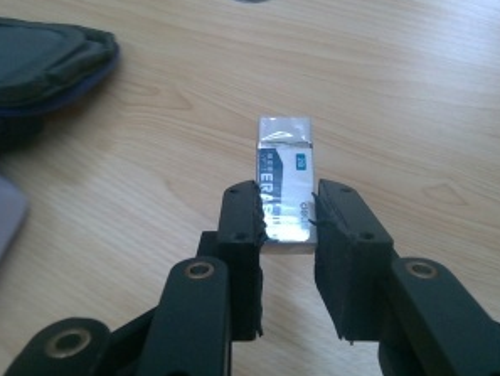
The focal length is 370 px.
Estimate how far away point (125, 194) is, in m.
0.187
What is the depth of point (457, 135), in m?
0.199
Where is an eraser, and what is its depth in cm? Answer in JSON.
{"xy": [285, 179], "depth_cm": 10.8}
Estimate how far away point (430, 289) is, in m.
0.065
